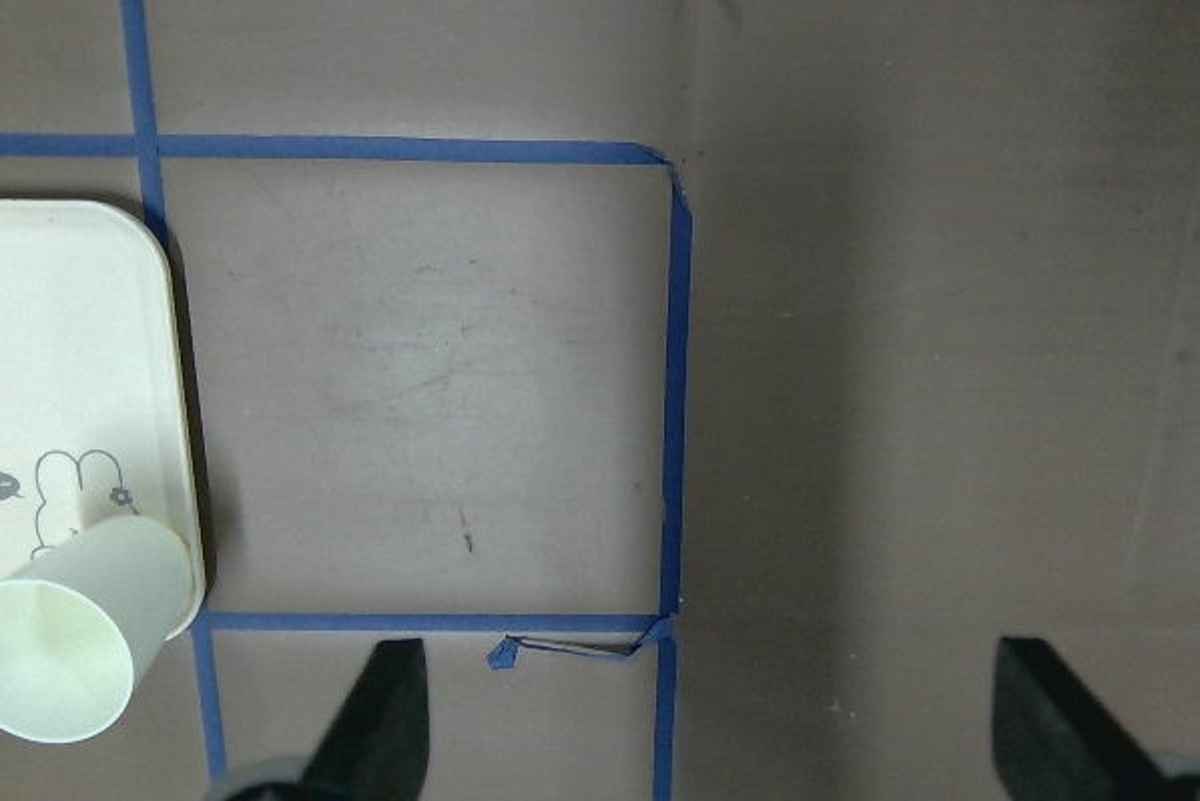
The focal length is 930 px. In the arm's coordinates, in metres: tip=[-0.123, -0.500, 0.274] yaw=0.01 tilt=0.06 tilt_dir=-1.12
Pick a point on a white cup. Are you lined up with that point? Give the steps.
White cup: at (83, 649)
Going straight down, the gripper lands at: (663, 346)
Error right in the image ≈ -0.277 m
Error up in the image ≈ -0.135 m
Image right, in the arm's axes = (cos(yaw), sin(yaw)) = (cos(0.01), sin(0.01)) = (1.000, 0.010)
Image up, in the arm's axes = (-sin(yaw), cos(yaw)) = (-0.010, 1.000)
Move = error right × image right + error up × image up = -0.277 × (1.000, 0.010) + (-0.135) × (-0.010, 1.000) = (-0.276, -0.138) m
Target = tip + move = (-0.123, -0.500) + (-0.276, -0.138) = (-0.399, -0.638) m
Length of the move = √((-0.276)² + (-0.138)²) = 0.309 m
Lined up (within 0.02 m)? 0.309 ≥ 0.02, so no
